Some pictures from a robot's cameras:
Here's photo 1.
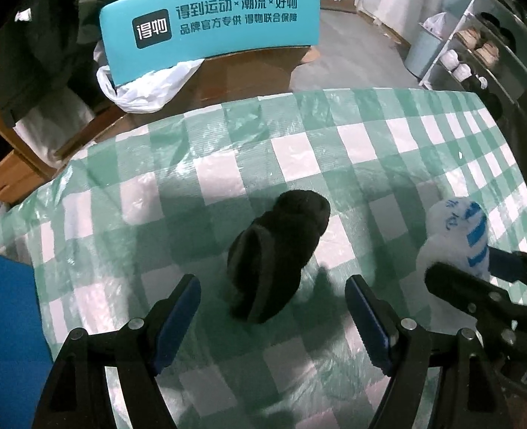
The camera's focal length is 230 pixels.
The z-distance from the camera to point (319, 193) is 16.5 cm.
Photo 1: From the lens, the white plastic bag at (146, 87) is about 26.1 cm away.
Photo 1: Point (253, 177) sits 16.1 cm from the camera.
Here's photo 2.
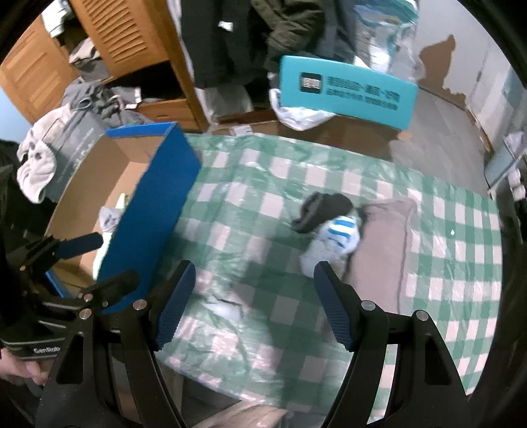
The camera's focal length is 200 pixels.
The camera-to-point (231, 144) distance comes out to 35.3 cm.
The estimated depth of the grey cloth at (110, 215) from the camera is 29.2 cm.
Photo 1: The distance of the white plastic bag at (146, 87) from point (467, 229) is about 37.9 cm.
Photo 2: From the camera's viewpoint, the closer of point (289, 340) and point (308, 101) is point (289, 340).
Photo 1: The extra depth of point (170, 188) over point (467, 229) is 6.6 cm.
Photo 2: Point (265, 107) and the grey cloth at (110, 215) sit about 72.6 cm from each other.
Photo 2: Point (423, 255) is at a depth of 23.2 cm.
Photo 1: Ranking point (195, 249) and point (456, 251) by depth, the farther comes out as point (195, 249).
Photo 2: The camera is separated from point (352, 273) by 22.0 cm.
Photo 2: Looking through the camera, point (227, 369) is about 20.1 cm away.
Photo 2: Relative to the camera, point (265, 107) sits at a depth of 77.8 cm.
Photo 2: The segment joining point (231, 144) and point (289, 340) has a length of 32.8 cm.
